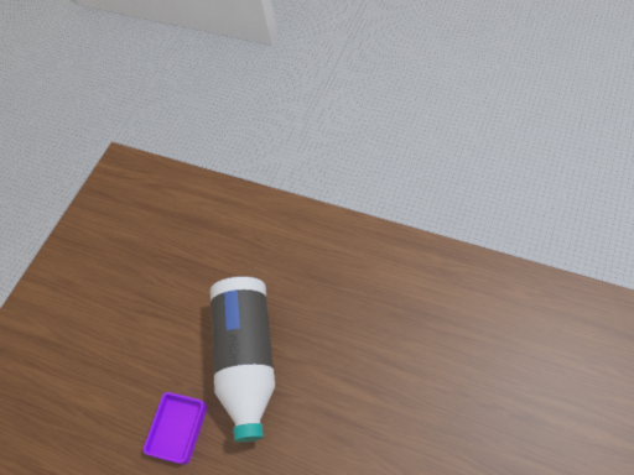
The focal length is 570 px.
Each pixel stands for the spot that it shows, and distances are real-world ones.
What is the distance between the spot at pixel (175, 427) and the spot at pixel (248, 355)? 126 millimeters
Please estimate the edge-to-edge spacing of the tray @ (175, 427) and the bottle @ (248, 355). 23 millimeters
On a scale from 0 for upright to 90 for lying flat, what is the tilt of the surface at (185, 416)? 90°
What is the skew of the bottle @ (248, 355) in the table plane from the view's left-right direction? 82°
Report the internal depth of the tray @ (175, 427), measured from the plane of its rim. 13 millimeters
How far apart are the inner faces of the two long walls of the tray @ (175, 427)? 45 millimeters
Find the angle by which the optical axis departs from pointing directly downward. 29°
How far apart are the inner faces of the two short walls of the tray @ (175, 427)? 63 millimeters
